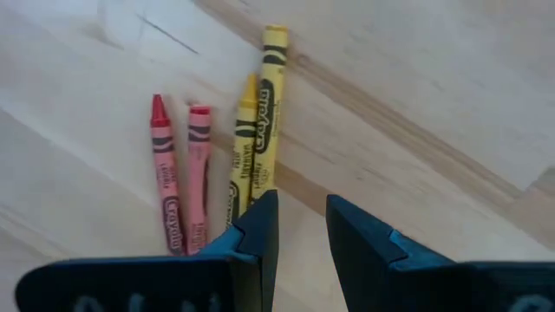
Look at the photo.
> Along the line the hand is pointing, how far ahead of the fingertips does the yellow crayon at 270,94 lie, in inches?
Approximately 0.6 inches.
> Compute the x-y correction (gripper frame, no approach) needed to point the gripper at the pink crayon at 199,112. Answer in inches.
1.8 inches to the left, then 1.3 inches up.
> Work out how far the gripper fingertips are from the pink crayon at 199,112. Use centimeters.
Approximately 5.8 centimeters.
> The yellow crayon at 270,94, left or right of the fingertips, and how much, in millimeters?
15 millimeters to the left.
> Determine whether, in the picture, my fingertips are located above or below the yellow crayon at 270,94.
Below.
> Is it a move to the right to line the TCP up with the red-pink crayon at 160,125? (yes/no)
No.
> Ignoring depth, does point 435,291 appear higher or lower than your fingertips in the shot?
Lower.
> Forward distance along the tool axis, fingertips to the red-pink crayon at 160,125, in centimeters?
Approximately 1.9 centimeters.
